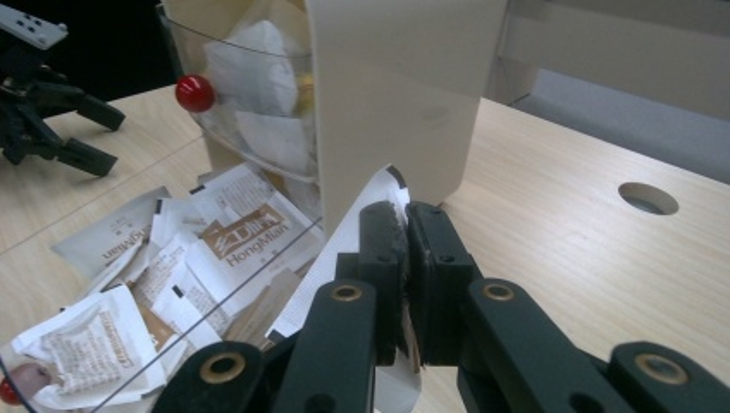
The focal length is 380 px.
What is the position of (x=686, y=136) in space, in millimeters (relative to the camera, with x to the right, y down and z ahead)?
(1165, -252, 1345)

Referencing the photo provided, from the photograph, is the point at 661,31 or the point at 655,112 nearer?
the point at 661,31

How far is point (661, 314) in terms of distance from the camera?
9.84 inches

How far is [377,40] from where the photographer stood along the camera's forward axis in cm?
16.1

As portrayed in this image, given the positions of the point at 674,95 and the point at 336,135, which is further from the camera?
the point at 674,95

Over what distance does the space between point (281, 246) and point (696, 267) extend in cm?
30.9

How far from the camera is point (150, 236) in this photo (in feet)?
0.741

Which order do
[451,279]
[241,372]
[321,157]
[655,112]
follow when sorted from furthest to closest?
[655,112] → [321,157] → [451,279] → [241,372]

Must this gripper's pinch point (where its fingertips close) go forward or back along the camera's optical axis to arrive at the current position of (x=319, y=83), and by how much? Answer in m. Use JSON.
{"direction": "forward", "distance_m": 0.034}

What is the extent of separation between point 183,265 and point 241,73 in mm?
110

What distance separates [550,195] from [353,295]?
32.7 centimetres

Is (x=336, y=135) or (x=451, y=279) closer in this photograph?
(x=451, y=279)

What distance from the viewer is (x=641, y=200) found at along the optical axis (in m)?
0.351

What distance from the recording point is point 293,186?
0.235 meters

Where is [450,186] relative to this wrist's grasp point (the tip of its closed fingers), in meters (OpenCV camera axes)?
(0.060, -0.022, 0.188)

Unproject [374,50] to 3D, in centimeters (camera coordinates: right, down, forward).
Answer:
(0.4, -6.7, 16.1)

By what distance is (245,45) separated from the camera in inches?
6.20

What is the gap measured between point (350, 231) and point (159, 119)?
420 mm

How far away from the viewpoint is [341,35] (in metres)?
0.144

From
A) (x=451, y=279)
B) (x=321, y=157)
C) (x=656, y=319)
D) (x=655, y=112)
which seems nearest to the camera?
(x=451, y=279)

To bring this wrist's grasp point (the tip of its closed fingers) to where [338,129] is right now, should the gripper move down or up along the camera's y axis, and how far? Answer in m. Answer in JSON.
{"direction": "up", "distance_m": 0.041}

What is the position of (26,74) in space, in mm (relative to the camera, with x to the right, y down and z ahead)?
(-287, -112, 316)

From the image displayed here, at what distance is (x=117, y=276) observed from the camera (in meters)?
0.202

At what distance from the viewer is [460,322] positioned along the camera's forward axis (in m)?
0.076

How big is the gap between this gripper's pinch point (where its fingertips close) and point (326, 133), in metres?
0.067

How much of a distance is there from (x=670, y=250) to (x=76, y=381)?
0.393 meters

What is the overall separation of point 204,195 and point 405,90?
143 mm
